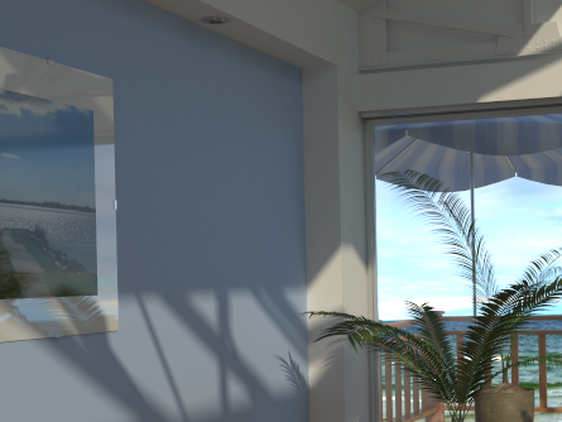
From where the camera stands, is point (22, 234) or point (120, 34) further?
point (120, 34)

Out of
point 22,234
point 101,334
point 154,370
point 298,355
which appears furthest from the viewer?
point 298,355

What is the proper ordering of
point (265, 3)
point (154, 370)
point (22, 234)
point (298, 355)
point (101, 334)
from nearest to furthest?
point (22, 234) → point (101, 334) → point (154, 370) → point (265, 3) → point (298, 355)

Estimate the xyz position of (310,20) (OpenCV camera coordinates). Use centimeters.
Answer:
(15, -94, 561)

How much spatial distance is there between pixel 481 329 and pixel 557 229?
4.25ft

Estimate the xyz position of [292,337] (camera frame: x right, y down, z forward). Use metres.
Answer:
(0.06, 0.65, 5.74)

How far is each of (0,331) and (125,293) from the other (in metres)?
0.76

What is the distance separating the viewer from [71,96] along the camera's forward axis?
402 cm

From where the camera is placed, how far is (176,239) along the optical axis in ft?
15.3

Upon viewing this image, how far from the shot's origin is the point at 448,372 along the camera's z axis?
5019 mm

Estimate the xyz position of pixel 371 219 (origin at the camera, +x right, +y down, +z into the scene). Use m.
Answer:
(0.51, 0.05, 6.25)

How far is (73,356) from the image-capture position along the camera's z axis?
3964 millimetres

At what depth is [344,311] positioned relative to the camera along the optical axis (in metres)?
5.88

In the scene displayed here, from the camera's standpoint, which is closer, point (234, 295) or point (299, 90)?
point (234, 295)

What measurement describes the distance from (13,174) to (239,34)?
69.1 inches

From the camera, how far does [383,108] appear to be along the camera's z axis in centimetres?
614

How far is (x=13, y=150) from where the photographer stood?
3708 millimetres

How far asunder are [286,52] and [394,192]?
1108mm

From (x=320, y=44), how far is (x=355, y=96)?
546mm

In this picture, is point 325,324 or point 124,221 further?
point 325,324

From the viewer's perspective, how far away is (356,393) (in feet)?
19.7

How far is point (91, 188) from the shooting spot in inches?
162

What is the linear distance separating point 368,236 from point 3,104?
2.95 metres
